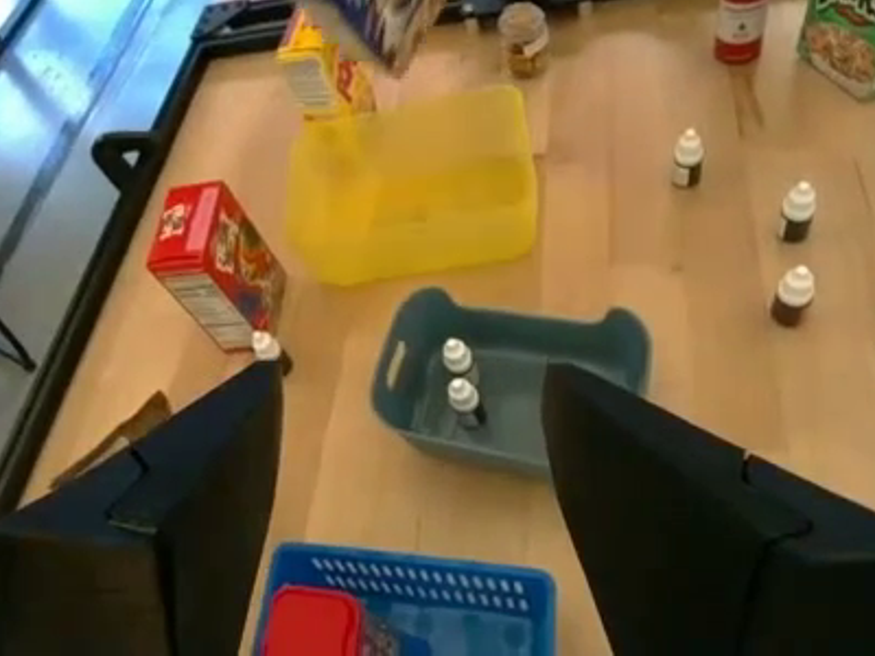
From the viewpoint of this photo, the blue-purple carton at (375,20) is 39cm away.
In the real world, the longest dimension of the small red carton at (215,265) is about 12cm.
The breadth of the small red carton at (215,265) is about 8cm.
